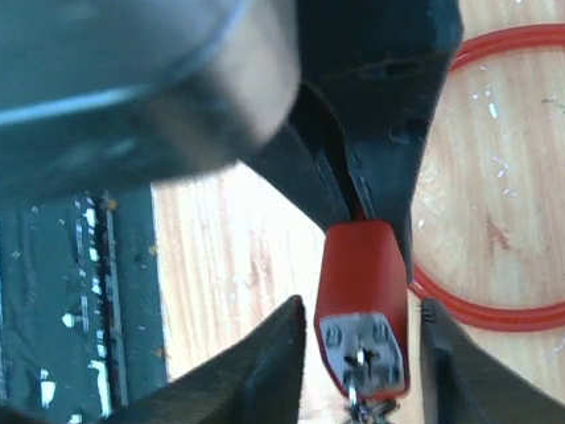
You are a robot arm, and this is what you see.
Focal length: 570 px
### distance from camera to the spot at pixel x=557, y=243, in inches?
approximately 11.9 inches

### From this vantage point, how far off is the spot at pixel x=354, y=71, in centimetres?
approximately 8.3 centimetres

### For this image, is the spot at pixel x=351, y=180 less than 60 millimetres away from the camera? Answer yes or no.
no

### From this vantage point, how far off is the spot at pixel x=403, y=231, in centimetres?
approximately 15.0 centimetres

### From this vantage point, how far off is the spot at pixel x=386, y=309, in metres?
approximately 0.121 metres

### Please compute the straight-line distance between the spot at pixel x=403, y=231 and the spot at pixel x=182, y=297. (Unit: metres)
approximately 0.229 metres

